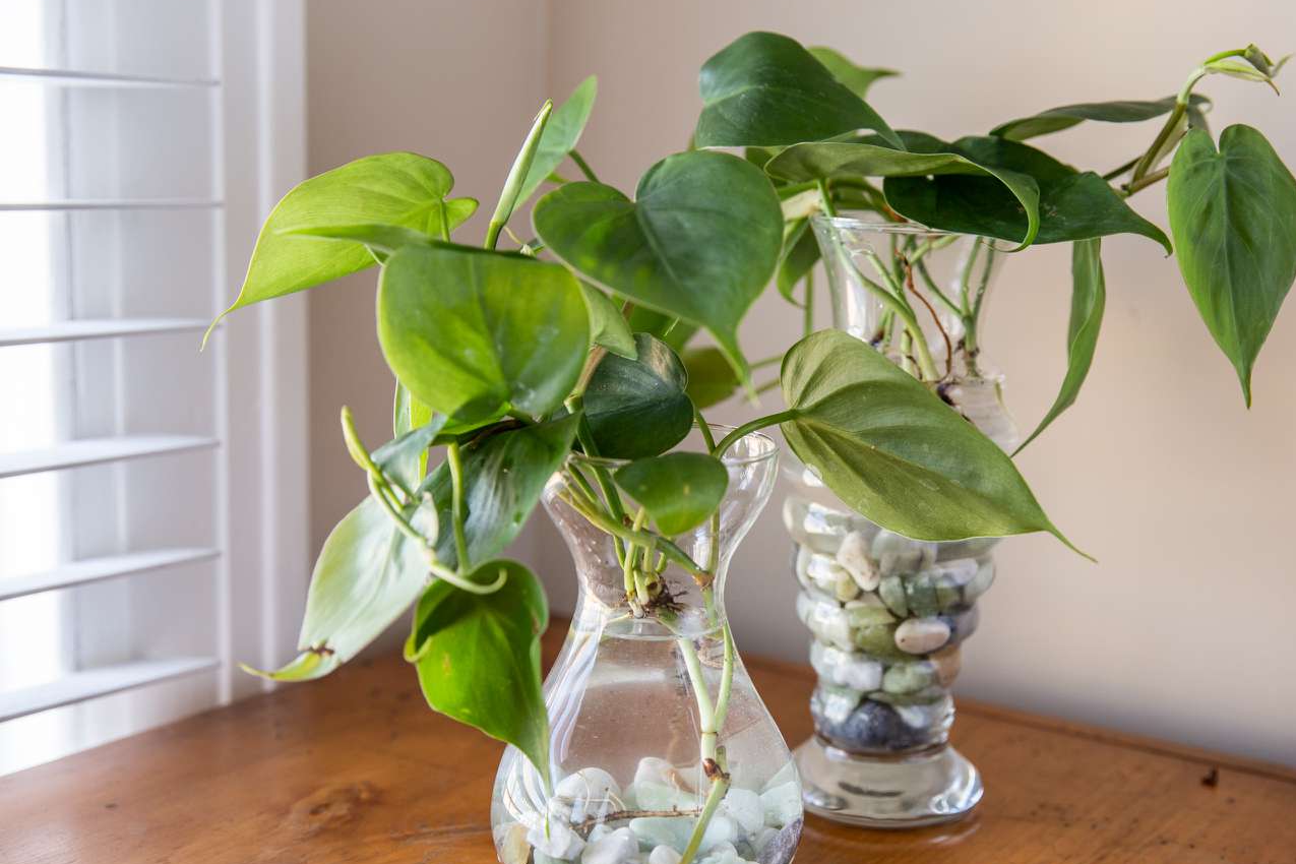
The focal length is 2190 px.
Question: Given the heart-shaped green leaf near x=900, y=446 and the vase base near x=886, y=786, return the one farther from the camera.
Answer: vase base

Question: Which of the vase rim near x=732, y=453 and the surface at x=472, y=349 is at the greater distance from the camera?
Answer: vase rim near x=732, y=453

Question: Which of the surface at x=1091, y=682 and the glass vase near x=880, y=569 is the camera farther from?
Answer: surface at x=1091, y=682

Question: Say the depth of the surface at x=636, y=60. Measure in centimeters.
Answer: 112.6

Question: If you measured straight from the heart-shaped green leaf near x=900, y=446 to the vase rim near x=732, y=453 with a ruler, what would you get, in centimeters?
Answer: 5.8

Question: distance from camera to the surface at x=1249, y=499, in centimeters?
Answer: 97.1

